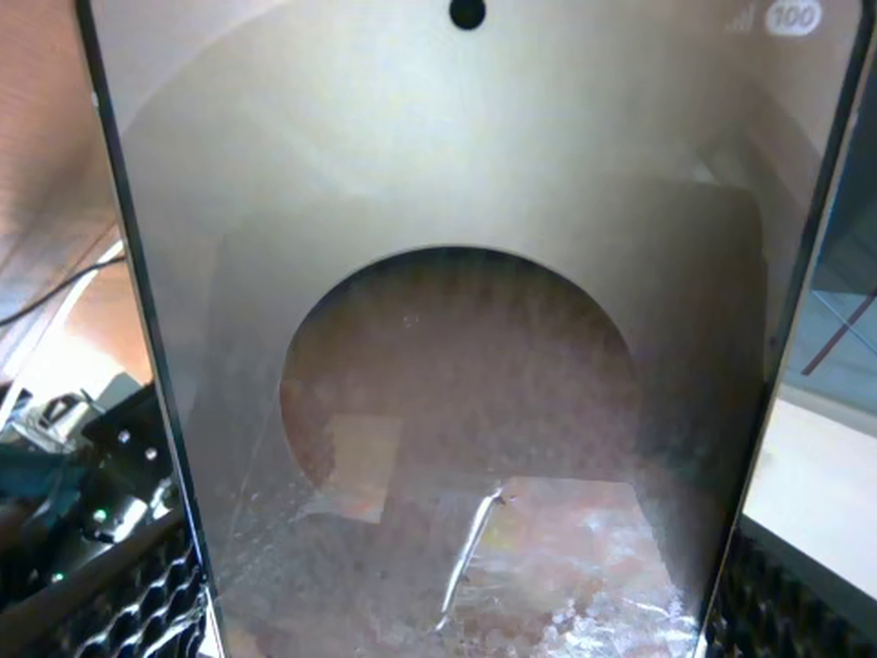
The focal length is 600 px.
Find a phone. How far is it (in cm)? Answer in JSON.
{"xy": [475, 200], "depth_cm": 6.7}
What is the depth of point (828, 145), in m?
0.064
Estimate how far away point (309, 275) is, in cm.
7.1
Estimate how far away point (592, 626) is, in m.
0.092
